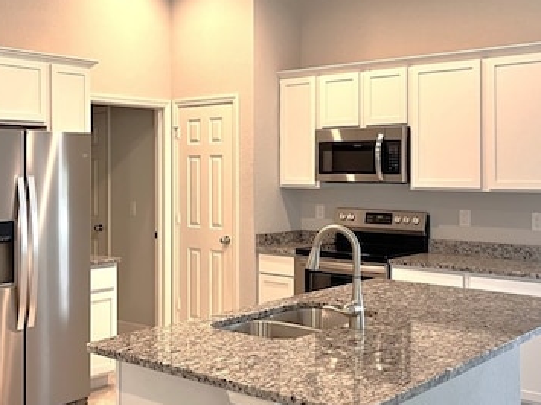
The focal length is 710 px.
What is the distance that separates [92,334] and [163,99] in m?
2.12

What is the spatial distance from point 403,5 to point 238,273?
2.36 metres

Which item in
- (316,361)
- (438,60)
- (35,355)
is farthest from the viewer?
(438,60)

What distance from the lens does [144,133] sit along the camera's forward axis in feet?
19.8

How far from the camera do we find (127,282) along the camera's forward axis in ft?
20.6

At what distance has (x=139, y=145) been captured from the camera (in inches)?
240

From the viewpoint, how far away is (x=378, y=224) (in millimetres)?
5431

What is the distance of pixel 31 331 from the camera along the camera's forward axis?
393 cm

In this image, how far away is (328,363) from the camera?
2116mm

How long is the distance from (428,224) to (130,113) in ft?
8.86

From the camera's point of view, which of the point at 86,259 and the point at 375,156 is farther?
the point at 375,156

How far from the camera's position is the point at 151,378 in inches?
89.4

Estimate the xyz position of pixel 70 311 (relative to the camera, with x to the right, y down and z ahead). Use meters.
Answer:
(-1.19, 0.65, 4.15)

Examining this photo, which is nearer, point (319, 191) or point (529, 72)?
point (529, 72)

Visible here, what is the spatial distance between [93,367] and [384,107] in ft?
8.80

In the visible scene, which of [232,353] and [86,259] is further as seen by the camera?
[86,259]

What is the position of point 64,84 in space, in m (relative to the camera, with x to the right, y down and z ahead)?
(-1.37, -0.78, 4.59)

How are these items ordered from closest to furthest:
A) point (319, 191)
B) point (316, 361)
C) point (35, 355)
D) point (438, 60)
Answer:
point (316, 361) < point (35, 355) < point (438, 60) < point (319, 191)

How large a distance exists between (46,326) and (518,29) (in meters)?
3.57

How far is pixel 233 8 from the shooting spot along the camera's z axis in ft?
17.9

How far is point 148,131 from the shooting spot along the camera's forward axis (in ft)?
19.7

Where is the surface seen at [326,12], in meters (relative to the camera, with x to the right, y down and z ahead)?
(0.45, -1.53, 5.75)

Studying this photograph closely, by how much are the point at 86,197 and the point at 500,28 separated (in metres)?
2.98
